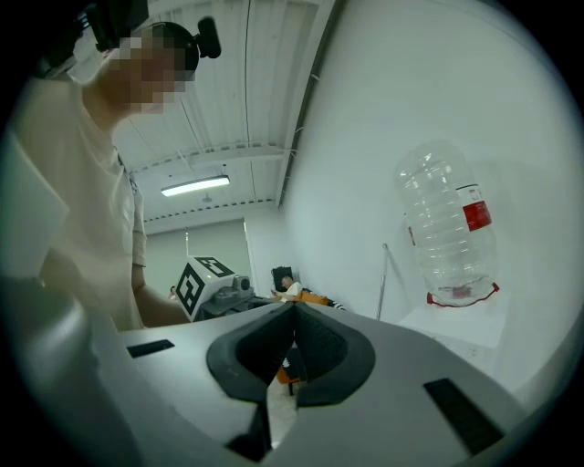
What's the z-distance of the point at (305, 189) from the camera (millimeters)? About 1835 mm
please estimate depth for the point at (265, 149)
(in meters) About 1.902 m
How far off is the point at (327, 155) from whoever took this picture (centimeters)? About 115.2 cm
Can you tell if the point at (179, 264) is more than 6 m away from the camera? No
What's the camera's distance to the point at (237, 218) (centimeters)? About 366.0 cm
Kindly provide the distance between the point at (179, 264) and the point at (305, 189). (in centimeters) About 376.1 cm
